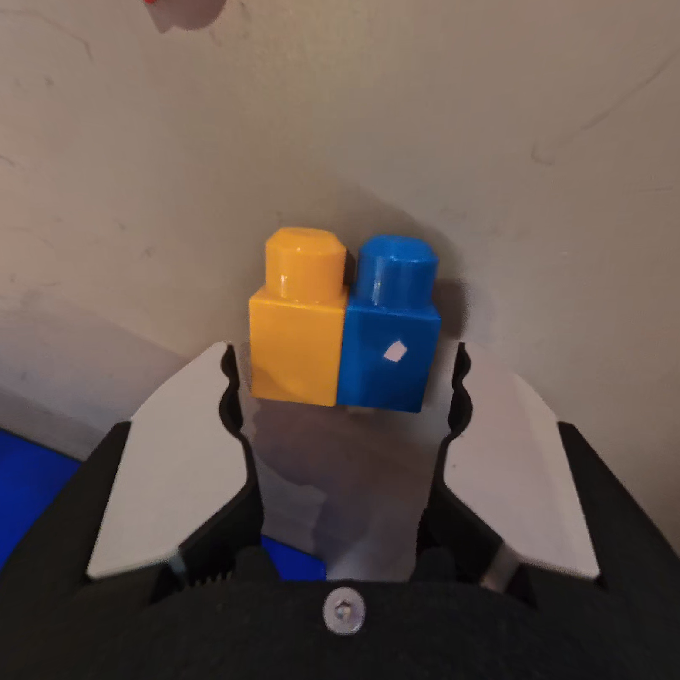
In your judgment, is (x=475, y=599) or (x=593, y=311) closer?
(x=475, y=599)

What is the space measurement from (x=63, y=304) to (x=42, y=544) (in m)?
0.128

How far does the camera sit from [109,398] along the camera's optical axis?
175mm

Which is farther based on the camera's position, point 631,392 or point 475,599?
point 631,392

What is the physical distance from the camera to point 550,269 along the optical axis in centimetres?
13.3

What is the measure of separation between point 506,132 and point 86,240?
0.158 m

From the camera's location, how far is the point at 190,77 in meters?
0.121

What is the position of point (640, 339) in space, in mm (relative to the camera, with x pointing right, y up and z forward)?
(123, -1, 140)

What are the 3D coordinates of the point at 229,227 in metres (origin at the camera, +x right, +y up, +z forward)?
(-0.041, 0.041, 0.138)

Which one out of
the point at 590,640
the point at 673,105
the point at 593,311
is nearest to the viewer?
the point at 590,640

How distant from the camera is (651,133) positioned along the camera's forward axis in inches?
4.52

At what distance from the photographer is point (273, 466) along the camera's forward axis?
0.184 metres

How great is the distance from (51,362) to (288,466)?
0.405ft

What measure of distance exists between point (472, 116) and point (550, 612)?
0.132m

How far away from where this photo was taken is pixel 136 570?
0.182 ft

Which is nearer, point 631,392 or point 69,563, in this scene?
point 69,563

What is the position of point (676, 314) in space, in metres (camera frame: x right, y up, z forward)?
(0.132, 0.009, 0.135)

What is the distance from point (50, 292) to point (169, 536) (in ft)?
0.469

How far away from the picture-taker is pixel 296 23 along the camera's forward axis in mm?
113

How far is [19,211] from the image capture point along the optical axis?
142 mm

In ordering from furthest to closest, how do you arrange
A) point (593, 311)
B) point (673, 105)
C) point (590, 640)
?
point (593, 311) → point (673, 105) → point (590, 640)

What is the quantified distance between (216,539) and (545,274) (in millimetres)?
139

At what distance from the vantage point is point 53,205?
14.0 cm
